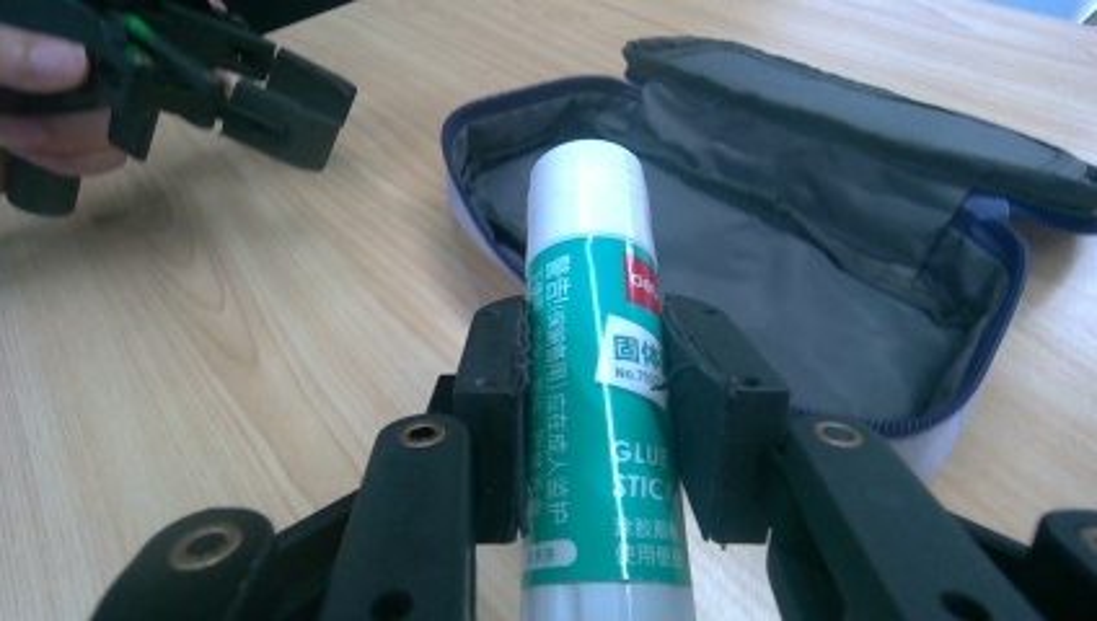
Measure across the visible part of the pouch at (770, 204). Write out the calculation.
Real size ≈ 20.3 cm
Edges: (532, 88), (1008, 321)
Size in the image = √((1008 − 532)² + (321 − 88)²) = 530 px
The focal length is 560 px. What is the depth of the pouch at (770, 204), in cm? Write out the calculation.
Distance = focal length × real size / size in the image = 560 × 20.3 / 530 = 21.4 cm
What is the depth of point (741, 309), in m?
0.211
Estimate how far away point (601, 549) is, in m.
0.075
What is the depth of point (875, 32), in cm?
36.5
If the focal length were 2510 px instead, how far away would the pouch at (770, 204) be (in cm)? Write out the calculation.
Distance = focal length × real size / size in the image = 2510 × 20.3 / 530 = 96.1 cm
